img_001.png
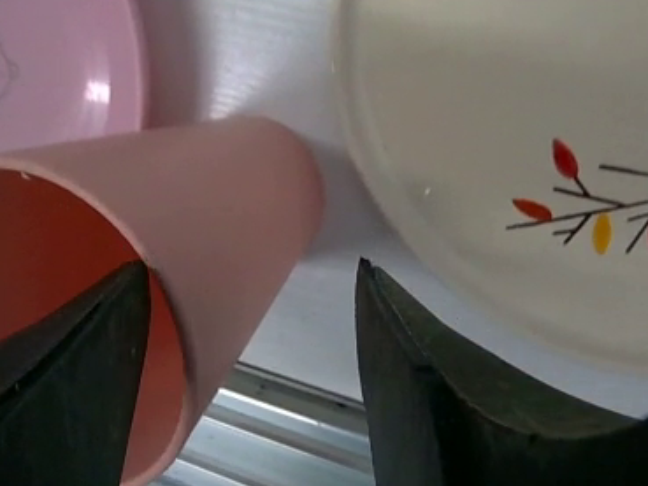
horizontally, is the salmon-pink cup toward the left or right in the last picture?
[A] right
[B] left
[B] left

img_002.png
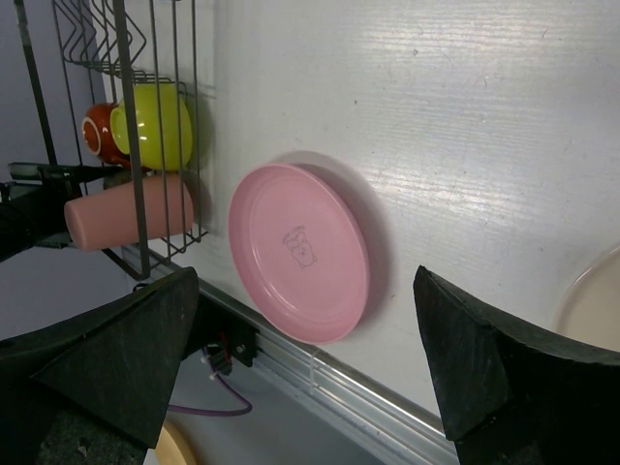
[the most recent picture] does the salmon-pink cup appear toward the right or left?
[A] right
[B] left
[B] left

